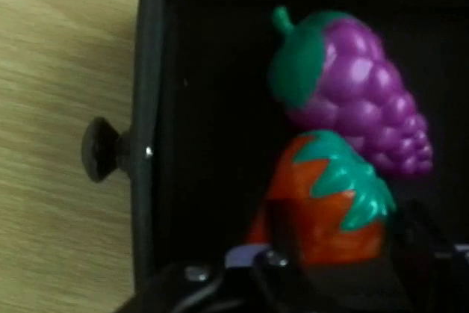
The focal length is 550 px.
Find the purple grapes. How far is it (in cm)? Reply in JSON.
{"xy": [361, 84], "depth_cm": 18.4}
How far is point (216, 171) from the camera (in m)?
0.231
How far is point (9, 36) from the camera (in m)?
0.229
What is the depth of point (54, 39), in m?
0.230
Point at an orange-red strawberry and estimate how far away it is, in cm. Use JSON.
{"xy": [328, 205], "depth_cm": 16.4}
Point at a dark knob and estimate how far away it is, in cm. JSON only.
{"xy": [101, 149], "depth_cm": 19.7}
